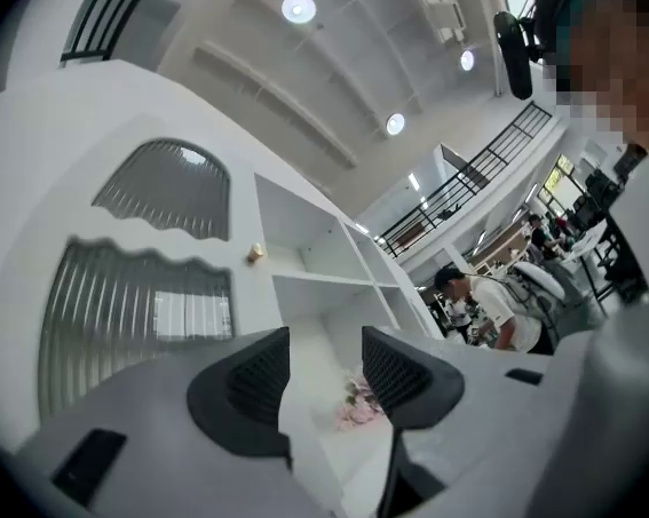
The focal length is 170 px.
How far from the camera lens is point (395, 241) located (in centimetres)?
464.4

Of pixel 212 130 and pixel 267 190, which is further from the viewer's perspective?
pixel 212 130

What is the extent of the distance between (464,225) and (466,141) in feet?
8.956

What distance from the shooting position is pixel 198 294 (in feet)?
0.493

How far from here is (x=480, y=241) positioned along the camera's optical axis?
4658 millimetres

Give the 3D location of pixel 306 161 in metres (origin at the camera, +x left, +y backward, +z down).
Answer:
(0.546, -4.613, -2.861)

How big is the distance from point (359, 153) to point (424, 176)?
2.280 m

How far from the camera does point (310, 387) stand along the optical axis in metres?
0.424

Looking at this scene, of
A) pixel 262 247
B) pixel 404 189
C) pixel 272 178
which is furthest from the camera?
pixel 404 189

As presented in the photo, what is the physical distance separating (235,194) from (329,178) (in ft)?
18.696

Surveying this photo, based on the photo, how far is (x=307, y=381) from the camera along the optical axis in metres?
0.430

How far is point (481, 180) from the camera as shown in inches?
126.03

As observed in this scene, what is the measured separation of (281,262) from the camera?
0.645 metres

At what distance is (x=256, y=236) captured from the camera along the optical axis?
25.4 cm

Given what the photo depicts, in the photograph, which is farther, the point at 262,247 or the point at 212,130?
the point at 212,130

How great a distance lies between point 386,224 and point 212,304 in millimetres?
6311

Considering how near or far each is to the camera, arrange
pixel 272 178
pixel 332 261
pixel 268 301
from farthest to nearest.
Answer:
pixel 332 261, pixel 272 178, pixel 268 301

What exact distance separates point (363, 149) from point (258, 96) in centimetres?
332.0

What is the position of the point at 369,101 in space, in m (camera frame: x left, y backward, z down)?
(-1.164, -3.371, -4.077)

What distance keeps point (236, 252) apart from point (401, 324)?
2.392 feet

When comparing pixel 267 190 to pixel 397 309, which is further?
pixel 397 309

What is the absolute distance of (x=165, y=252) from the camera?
0.461 feet

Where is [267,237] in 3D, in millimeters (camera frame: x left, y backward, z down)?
(213, -622, -80)
